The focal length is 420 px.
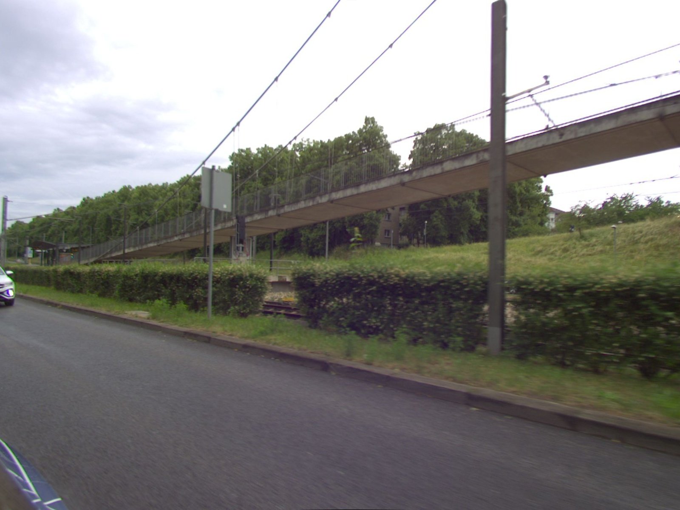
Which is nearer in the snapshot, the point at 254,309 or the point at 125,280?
the point at 254,309

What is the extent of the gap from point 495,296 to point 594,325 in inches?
54.3

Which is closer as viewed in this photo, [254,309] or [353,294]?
[353,294]

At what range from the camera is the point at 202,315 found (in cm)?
989

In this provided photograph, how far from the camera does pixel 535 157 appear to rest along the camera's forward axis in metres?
12.3

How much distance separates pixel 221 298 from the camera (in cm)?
1141

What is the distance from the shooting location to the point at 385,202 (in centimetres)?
1845

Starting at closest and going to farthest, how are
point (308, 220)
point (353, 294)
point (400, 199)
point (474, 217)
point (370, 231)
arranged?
point (353, 294) < point (400, 199) < point (308, 220) < point (370, 231) < point (474, 217)

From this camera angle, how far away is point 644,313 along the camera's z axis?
521 centimetres

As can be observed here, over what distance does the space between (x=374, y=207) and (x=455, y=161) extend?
660 cm

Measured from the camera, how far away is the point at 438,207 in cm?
5578

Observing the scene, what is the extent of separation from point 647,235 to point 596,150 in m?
31.1

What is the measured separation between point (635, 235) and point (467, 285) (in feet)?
125

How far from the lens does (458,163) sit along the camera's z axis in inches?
522

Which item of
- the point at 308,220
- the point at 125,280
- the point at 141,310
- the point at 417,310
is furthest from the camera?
the point at 308,220

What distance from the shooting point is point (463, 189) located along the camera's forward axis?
16.4 metres

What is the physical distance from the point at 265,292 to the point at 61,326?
14.9 feet

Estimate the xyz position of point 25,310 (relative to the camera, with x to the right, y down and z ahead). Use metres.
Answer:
(-9.50, 1.62, 13.19)

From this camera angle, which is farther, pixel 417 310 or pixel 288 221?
pixel 288 221

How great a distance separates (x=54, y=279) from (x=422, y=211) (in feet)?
143

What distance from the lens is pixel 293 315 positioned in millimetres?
12618

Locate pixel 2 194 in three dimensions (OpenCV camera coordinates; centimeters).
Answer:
(-2161, -375, 2797)

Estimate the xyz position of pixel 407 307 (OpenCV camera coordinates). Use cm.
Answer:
(125, 95, 782)
